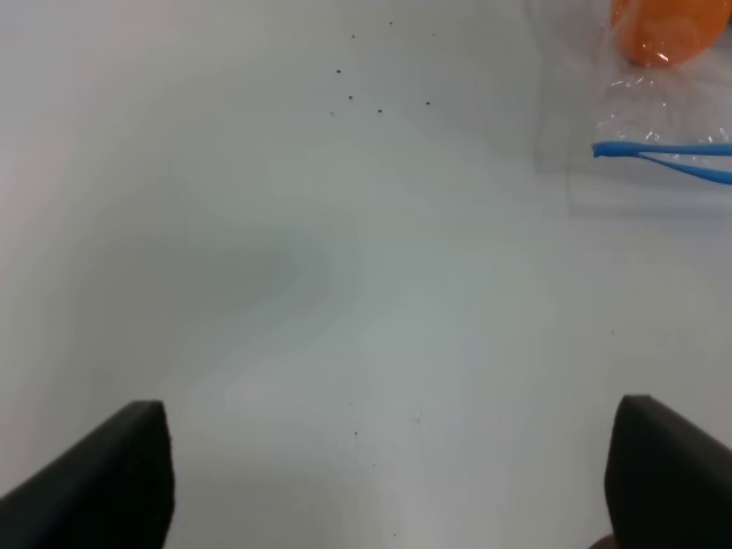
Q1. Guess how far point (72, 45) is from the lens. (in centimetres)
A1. I'd say 29.7 cm.

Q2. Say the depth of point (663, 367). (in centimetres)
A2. Looks like 26.7 cm.

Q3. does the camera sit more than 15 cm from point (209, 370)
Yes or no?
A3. yes

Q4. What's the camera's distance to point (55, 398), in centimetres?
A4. It's about 26.4 cm away.

